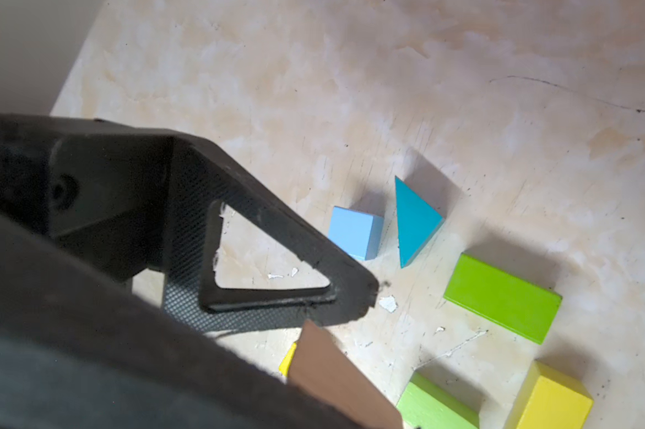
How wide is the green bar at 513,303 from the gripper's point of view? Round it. It measures about 3 cm.
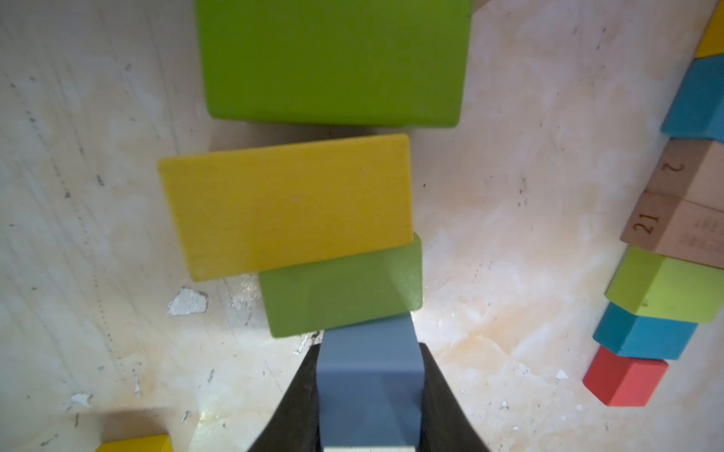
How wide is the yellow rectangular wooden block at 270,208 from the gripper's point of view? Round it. It measures about 3 cm.
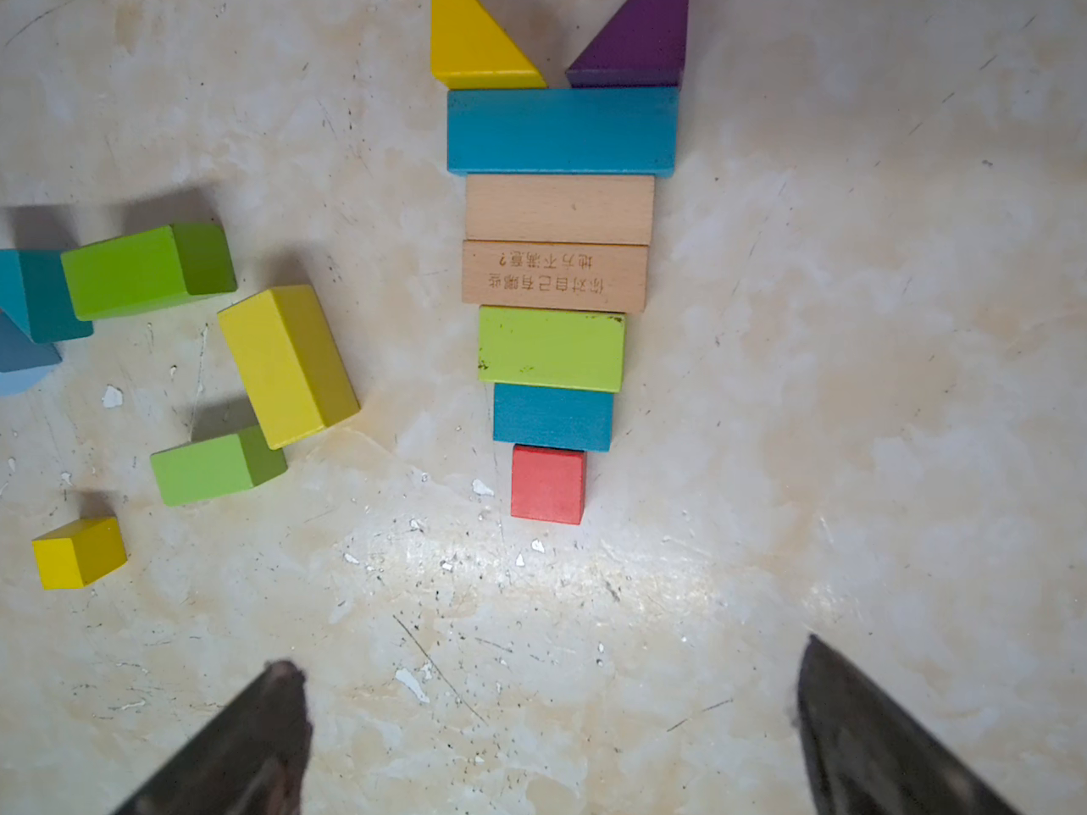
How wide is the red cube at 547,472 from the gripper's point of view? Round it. It measures about 3 cm.
